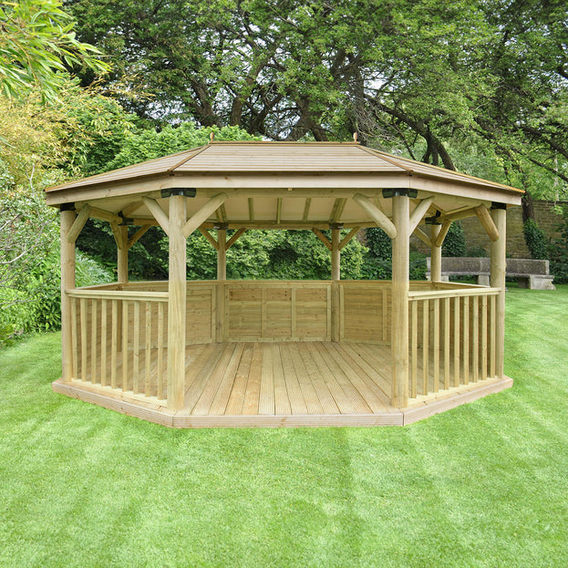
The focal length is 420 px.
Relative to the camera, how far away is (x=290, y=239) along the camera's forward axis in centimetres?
1227

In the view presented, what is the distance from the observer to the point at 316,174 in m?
4.35

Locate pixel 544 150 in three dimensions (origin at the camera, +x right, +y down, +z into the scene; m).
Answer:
(10.22, -5.22, 16.52)

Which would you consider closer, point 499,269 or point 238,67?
point 499,269

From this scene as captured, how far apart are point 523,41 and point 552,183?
652 centimetres

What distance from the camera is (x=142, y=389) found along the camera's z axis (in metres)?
5.12

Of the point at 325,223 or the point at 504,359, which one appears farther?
the point at 325,223

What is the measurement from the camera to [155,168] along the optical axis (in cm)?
471

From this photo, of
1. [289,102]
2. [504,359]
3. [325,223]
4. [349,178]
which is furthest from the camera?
[289,102]

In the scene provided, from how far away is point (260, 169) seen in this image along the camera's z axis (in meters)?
4.30

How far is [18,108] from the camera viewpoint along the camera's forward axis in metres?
8.59

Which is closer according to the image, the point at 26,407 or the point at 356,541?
the point at 356,541

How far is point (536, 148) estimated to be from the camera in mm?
15531

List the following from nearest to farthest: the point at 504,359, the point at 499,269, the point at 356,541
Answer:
the point at 356,541 → the point at 499,269 → the point at 504,359

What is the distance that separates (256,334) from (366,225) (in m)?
3.05

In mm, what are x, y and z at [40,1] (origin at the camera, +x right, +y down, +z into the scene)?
(-2094, -2431, 3623)

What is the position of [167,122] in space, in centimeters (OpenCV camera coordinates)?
(-436, -602, 1572)

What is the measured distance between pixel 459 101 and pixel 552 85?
18.1ft

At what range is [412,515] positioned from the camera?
2.88m

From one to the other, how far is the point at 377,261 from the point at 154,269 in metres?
8.19

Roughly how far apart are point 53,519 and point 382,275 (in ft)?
45.3

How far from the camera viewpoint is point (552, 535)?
269 centimetres

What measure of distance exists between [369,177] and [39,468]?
13.1 feet
